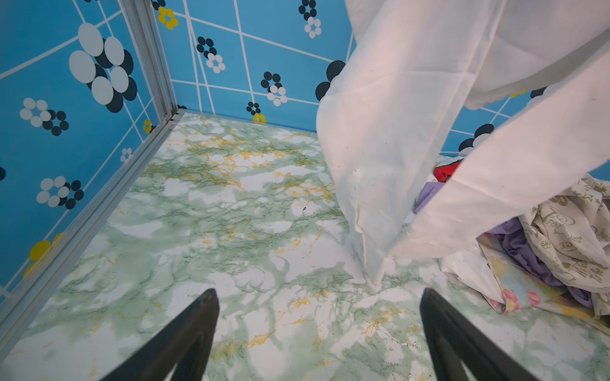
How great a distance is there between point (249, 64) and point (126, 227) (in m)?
0.404

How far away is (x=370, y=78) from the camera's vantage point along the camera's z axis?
222 mm

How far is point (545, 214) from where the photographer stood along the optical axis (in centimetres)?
38.4

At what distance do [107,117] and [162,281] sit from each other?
32.1 centimetres

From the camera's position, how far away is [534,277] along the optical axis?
0.428 meters

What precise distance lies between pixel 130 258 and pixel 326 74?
0.520 metres

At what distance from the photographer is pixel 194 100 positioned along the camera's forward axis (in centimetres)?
56.8

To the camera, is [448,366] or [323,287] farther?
[323,287]

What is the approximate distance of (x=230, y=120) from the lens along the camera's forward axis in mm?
564

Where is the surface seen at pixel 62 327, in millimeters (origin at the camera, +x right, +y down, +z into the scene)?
(-297, 163, 250)

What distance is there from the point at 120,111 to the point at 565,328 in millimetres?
935

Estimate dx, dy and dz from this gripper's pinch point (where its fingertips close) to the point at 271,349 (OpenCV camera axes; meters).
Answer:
(-0.058, 0.159, 0.184)

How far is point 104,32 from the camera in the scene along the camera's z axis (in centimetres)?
37.6

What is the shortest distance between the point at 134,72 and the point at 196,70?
122 mm

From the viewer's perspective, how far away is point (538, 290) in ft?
1.338

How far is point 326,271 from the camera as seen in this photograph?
361 mm

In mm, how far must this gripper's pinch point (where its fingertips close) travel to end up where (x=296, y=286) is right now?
266

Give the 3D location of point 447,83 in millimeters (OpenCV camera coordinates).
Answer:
(111, -75, 180)

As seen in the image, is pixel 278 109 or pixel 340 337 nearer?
pixel 340 337

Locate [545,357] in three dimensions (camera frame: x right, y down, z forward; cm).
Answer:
(37.0, 27.5, 34.6)

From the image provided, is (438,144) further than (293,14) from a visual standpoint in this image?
No

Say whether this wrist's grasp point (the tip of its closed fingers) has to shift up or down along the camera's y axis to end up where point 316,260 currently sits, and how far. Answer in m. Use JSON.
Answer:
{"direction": "down", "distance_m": 0.083}

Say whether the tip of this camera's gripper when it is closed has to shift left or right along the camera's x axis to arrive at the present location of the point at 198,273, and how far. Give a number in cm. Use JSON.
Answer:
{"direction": "left", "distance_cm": 17.5}

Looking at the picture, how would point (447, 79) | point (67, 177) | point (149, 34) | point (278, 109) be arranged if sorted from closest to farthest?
1. point (447, 79)
2. point (67, 177)
3. point (149, 34)
4. point (278, 109)

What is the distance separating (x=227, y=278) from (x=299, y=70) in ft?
1.502

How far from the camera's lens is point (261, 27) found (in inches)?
18.50

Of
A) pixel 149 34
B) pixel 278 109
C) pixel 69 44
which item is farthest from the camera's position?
pixel 278 109
